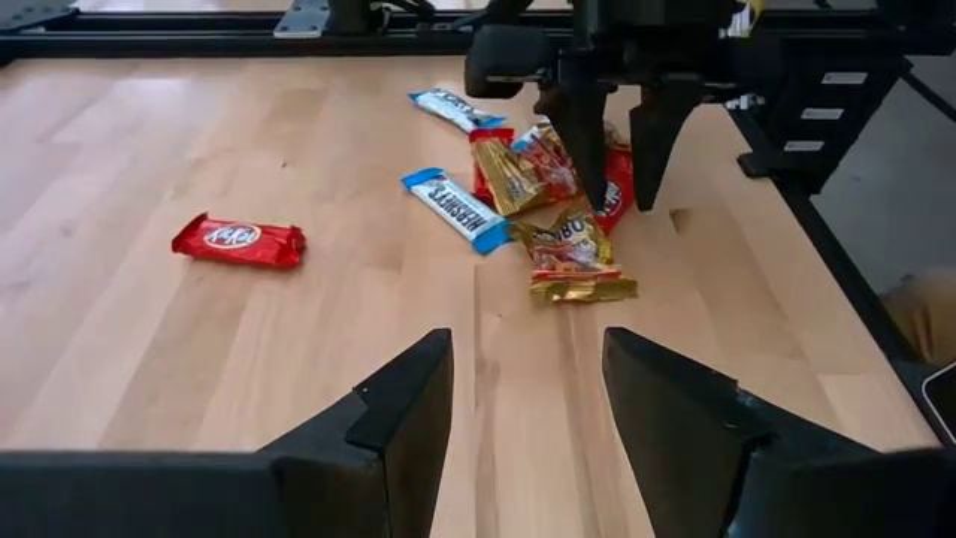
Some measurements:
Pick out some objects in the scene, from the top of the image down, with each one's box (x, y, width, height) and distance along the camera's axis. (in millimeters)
- gold candy wrapper: [605, 121, 25, 30], 376 mm
- red candy bar: [469, 127, 45, 81], 362 mm
- gold candy wrapper: [471, 130, 77, 87], 348 mm
- gold candy wrapper: [512, 200, 124, 102], 302 mm
- red candy bar: [172, 214, 134, 54], 315 mm

